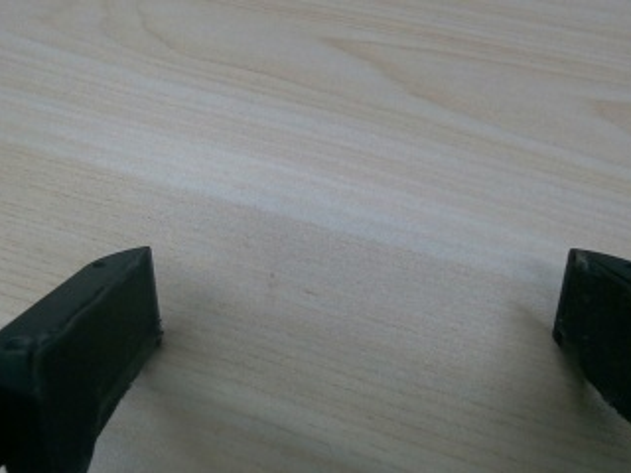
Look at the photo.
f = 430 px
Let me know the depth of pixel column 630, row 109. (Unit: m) 0.131 meters
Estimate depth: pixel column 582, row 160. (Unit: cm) 12.1 centimeters
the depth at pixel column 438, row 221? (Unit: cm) 11.3 centimeters
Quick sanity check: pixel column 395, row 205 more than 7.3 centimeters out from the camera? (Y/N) Y
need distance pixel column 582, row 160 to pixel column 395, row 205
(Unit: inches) 2.2 inches
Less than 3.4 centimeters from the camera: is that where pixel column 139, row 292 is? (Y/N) N
